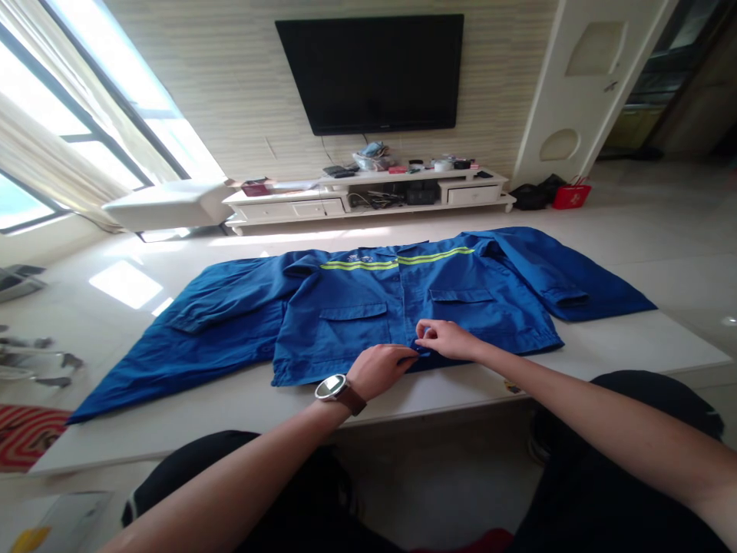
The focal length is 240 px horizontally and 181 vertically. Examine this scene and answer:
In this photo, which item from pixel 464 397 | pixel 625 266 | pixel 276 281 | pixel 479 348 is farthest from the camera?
pixel 625 266

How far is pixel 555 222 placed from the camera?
5.545ft

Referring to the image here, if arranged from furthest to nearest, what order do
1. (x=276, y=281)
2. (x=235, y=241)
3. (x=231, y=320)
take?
(x=235, y=241) > (x=276, y=281) > (x=231, y=320)

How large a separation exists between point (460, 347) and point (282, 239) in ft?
6.231

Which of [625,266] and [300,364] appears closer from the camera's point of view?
[300,364]

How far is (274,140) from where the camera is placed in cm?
197.1

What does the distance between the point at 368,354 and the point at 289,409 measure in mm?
206

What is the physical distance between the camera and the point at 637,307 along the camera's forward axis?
1.484 ft

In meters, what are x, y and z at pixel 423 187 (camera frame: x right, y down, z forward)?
(0.407, -0.863, 1.722)

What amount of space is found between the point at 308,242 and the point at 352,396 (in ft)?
5.860

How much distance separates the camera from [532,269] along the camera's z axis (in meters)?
0.536

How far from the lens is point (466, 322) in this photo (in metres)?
0.490

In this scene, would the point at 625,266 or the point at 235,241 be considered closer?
the point at 625,266

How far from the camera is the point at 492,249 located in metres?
0.681

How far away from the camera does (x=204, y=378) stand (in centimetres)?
51.4

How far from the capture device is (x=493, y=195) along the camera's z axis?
5.551 feet

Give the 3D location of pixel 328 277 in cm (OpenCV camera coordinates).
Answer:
(-11.4, 0.5, 75.4)

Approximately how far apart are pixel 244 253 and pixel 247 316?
5.617 ft

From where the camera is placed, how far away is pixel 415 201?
1794mm

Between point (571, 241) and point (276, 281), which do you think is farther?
point (571, 241)

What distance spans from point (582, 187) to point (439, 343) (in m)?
2.349

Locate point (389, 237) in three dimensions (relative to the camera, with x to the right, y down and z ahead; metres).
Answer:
(0.172, -0.404, 1.854)

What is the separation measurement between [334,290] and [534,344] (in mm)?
524
